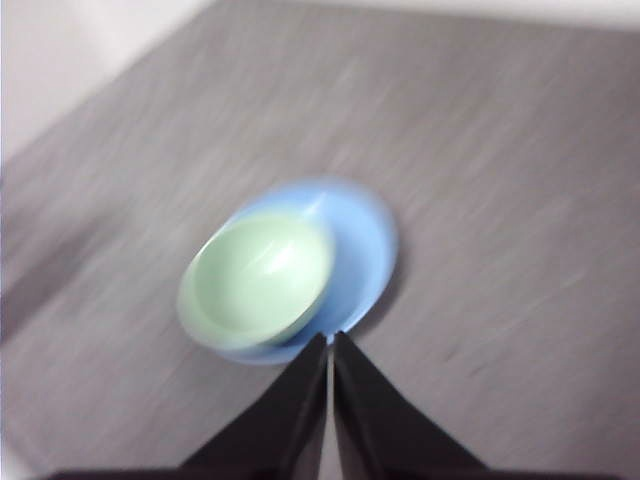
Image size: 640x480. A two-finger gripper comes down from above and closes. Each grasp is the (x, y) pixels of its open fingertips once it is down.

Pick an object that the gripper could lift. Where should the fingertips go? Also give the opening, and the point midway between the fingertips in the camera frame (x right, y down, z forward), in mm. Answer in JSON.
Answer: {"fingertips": [[293, 306], [340, 331]], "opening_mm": 53, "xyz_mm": [-10, 71, 402]}

